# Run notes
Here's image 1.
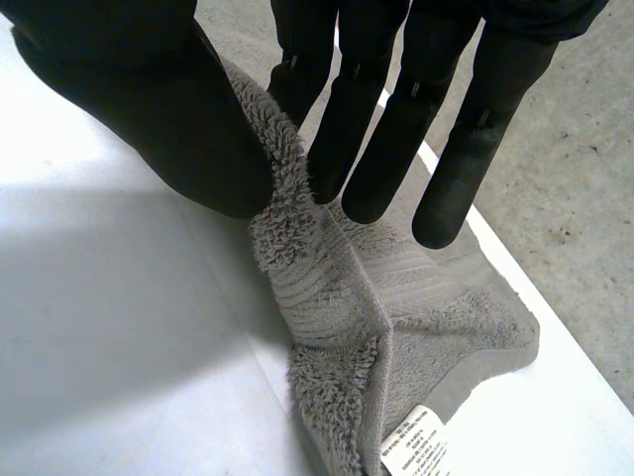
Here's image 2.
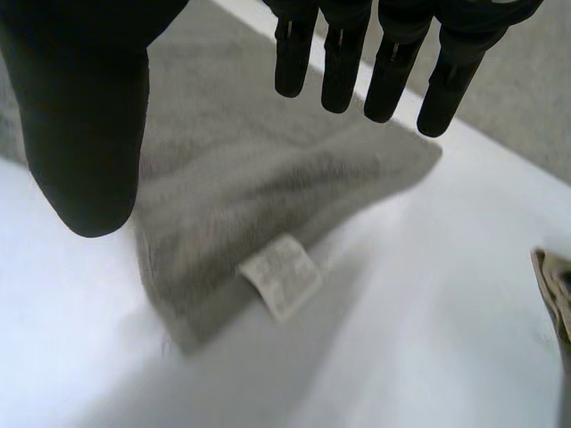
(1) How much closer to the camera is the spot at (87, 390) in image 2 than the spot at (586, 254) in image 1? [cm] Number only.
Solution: 38.1
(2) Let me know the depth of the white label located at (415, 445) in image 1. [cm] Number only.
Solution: 15.3
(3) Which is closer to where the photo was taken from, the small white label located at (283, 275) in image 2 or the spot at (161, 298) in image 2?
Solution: spot at (161, 298) in image 2
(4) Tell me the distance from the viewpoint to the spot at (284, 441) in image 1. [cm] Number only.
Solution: 12.3
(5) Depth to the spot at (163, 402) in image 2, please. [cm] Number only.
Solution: 15.4
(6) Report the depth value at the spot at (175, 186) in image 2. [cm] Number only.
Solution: 23.6
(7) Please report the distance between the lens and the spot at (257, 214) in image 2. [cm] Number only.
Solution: 24.4
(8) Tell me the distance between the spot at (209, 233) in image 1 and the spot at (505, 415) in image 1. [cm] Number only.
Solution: 22.3
